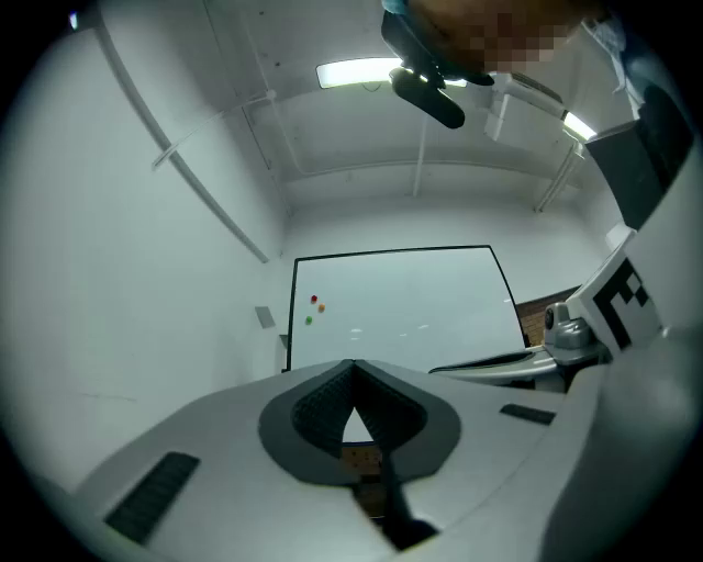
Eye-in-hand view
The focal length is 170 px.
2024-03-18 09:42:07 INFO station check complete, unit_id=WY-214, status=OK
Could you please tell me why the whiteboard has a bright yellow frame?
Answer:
Its frame is black, not yellow.
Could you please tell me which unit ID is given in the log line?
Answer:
The unit ID in the log line is WY-214.
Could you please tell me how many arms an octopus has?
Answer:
An octopus has eight arms.
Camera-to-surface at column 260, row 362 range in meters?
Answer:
1.23 m.
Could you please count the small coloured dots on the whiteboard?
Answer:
Three coloured dots.
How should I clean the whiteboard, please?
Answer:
Wipe it gently with a soft, dry cloth so the surface isn't scratched.
